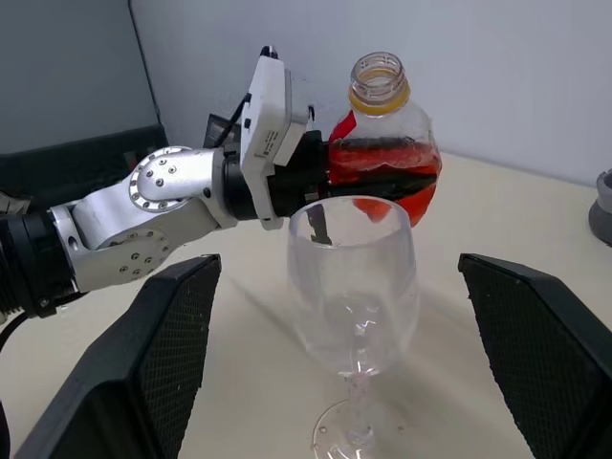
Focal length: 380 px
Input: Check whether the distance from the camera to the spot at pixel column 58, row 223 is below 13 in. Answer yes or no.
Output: Yes.
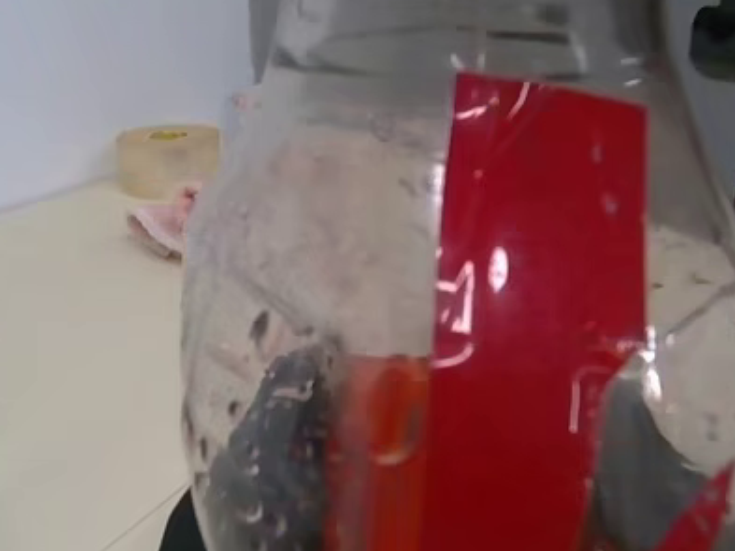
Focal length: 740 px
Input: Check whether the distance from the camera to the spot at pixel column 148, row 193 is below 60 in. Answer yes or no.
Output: Yes.
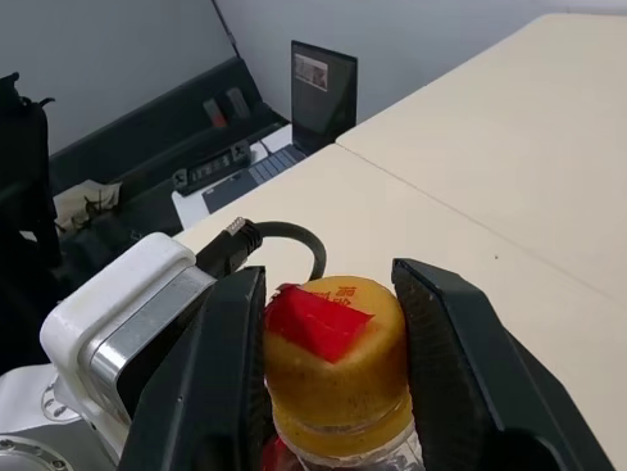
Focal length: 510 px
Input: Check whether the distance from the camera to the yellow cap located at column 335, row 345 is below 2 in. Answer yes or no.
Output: No.
